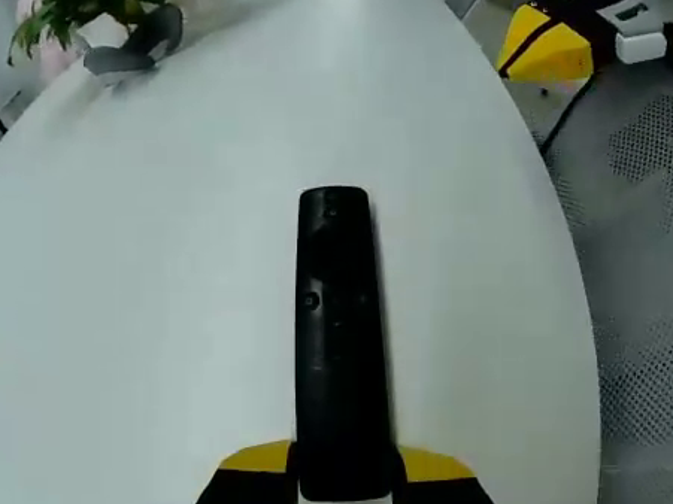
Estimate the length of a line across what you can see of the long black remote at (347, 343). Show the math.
Physical span ≈ 3.8 cm
Edge pixels: (296, 343), (382, 343)
Apparent span = 382 − 296 = 86 px
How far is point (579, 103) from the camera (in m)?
0.17
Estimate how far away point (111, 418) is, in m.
0.13
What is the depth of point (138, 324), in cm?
15.1
